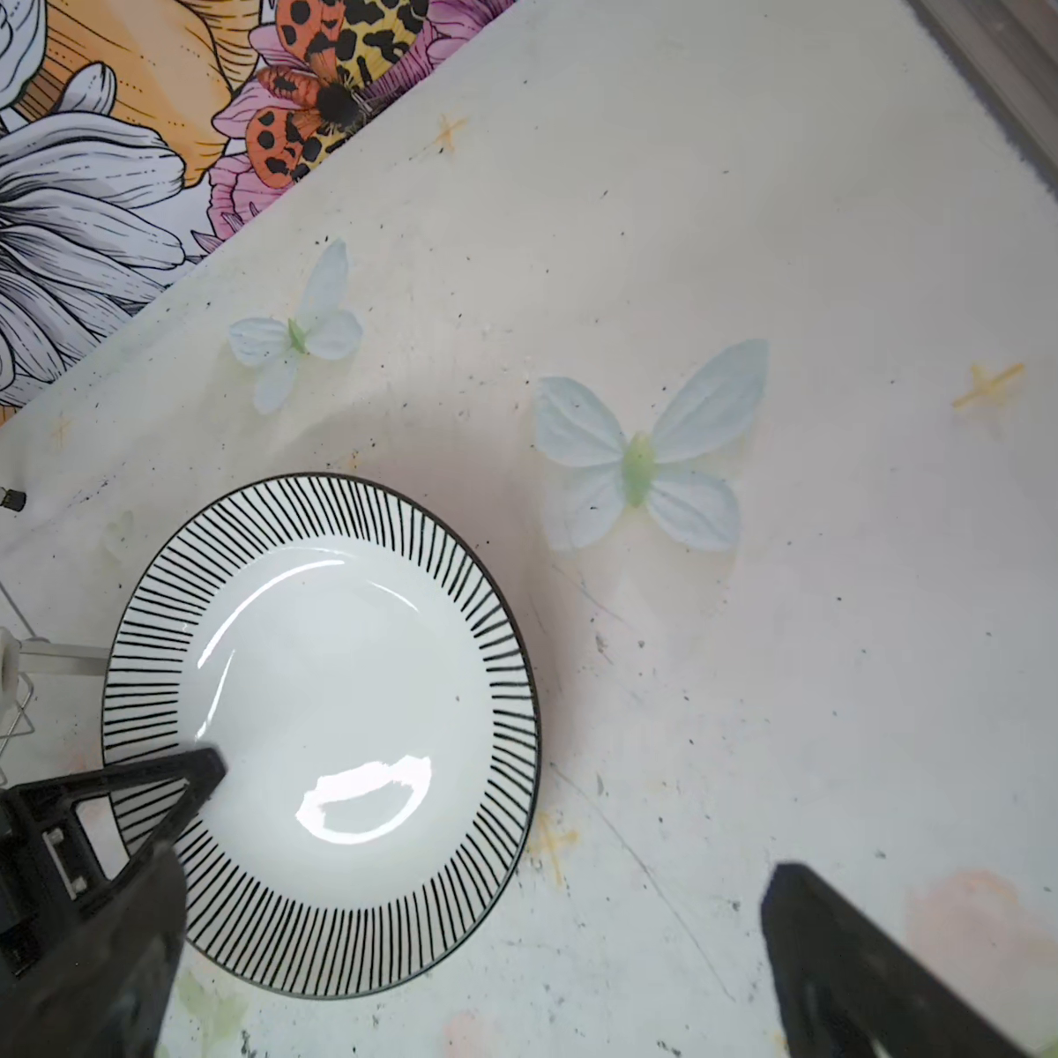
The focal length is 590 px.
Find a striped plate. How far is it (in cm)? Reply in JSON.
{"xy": [318, 641], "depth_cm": 30.3}
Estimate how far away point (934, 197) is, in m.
0.245
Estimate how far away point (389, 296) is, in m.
0.372
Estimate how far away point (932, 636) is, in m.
0.212
